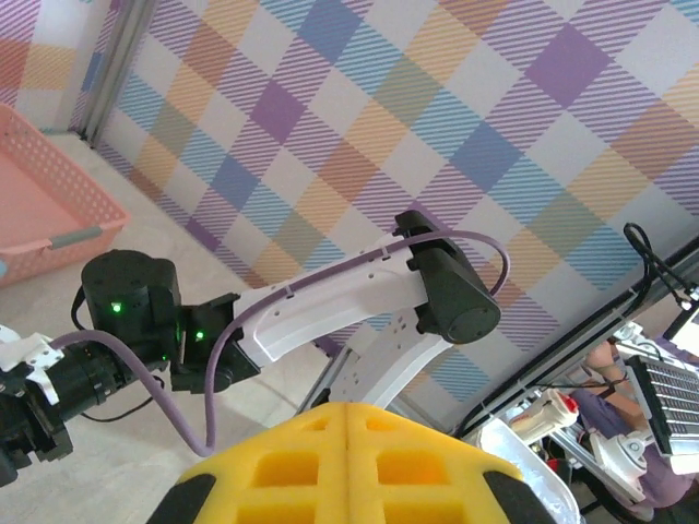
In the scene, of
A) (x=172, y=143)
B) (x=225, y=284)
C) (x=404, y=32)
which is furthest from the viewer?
(x=172, y=143)

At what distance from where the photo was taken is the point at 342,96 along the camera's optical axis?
76.6 centimetres

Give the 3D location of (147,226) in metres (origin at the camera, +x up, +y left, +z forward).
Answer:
(0.071, 0.372, 0.814)

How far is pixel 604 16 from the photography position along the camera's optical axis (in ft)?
2.016

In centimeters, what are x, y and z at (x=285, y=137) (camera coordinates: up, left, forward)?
(24.3, 11.1, 82.4)

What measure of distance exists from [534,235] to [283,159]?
48.6 centimetres

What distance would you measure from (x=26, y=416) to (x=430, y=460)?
0.356 meters

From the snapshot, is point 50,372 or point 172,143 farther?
point 172,143

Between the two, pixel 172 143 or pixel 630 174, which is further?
pixel 172 143

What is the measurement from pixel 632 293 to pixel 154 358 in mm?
721

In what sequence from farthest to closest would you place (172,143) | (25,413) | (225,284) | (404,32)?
(172,143), (225,284), (404,32), (25,413)

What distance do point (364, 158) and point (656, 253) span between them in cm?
51.5

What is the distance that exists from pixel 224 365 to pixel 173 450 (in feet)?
0.739

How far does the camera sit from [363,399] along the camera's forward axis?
50.7cm

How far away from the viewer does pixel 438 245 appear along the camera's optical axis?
419 millimetres

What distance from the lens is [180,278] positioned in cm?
76.8

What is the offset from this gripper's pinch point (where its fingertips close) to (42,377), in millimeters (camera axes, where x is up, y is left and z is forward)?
(-48, 220, 216)

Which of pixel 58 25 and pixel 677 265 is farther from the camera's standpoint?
pixel 58 25

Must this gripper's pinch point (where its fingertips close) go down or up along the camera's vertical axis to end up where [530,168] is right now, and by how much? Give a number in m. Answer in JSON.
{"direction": "up", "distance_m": 0.193}

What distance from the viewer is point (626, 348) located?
0.710 meters

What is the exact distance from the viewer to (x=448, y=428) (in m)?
0.913

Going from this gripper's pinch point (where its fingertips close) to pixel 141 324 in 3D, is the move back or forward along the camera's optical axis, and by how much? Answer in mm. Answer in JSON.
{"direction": "forward", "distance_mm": 263}

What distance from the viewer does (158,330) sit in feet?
1.214

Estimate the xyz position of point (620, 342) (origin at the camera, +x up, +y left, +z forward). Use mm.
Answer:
(-135, -476, 728)

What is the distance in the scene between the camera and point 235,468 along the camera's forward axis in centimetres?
6.4

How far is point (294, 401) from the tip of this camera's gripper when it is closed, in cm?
66.6

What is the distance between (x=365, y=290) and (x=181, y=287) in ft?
1.573
